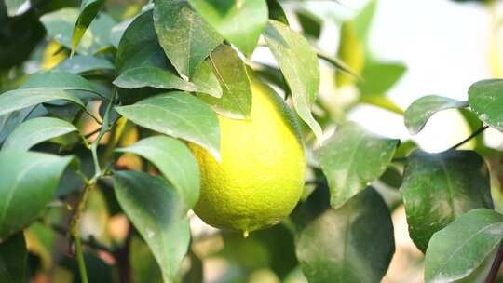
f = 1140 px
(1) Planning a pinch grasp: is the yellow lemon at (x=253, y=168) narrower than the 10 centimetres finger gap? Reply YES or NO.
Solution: YES
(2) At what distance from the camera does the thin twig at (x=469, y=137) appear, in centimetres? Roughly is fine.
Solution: Depth: 79 centimetres.
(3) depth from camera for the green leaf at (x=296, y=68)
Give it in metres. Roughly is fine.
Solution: About 0.68 metres from the camera.
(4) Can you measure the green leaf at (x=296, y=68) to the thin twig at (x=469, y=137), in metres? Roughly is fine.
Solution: I'd say 0.17 metres.
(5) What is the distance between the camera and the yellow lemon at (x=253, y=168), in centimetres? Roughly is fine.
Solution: Its depth is about 67 centimetres.
